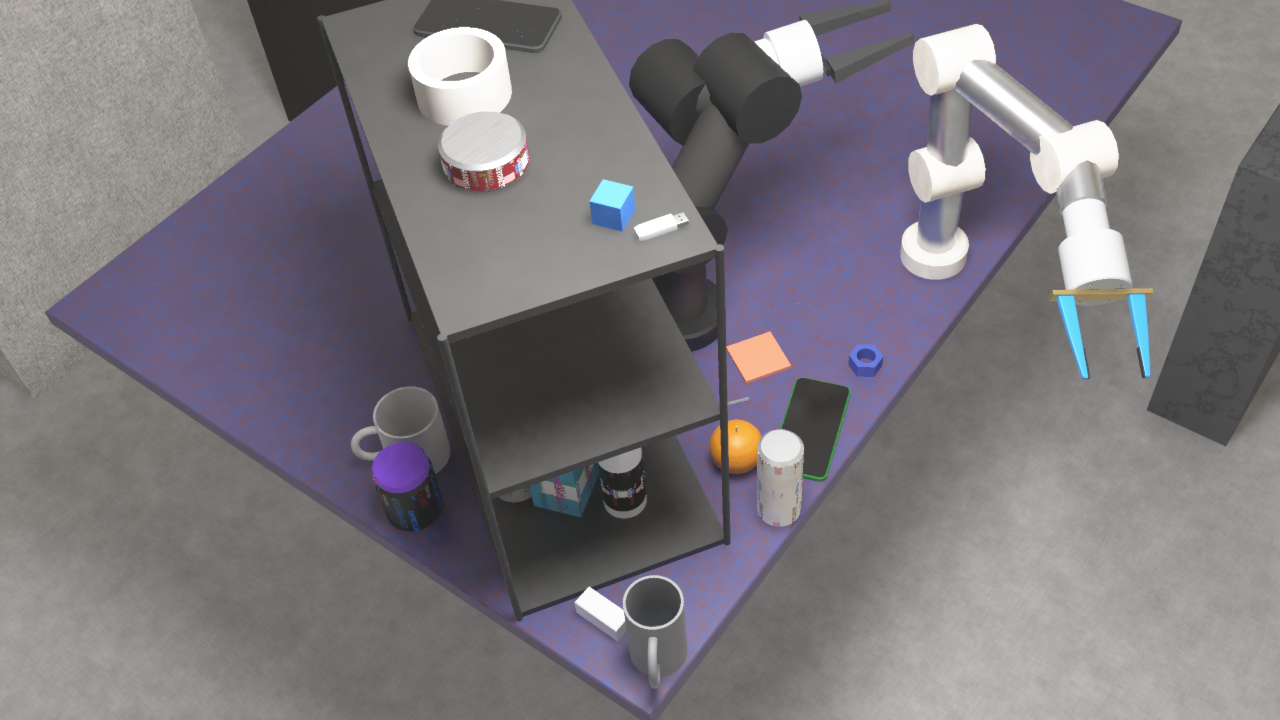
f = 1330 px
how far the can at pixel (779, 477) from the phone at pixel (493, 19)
0.60 m
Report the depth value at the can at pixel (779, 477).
1.53 m
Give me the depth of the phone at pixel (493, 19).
1.44 m
